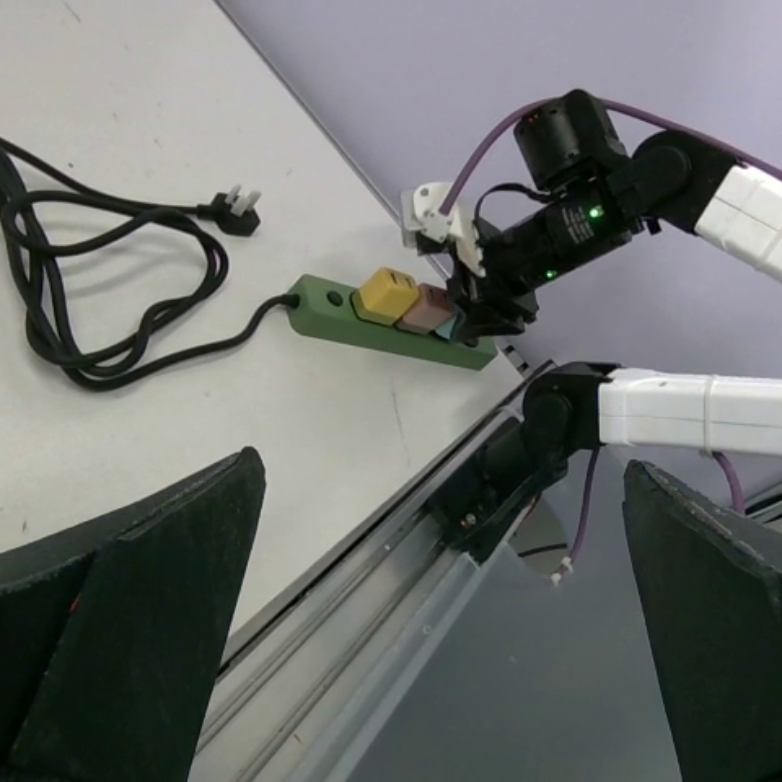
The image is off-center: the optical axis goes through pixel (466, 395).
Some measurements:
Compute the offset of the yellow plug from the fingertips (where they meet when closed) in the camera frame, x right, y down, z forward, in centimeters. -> -6.1, -10.4, 39.4
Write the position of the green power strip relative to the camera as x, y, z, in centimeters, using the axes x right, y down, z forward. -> -11.8, -6.6, 53.5
